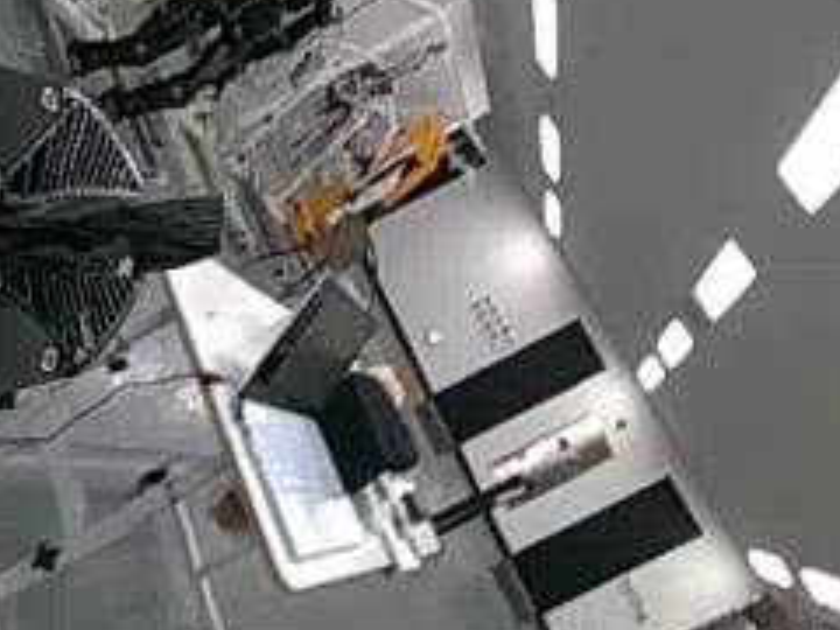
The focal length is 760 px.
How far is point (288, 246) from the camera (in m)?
5.744
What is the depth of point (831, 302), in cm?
380.7
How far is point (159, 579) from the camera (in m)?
2.033
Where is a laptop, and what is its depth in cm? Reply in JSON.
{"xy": [309, 358], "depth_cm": 126.5}
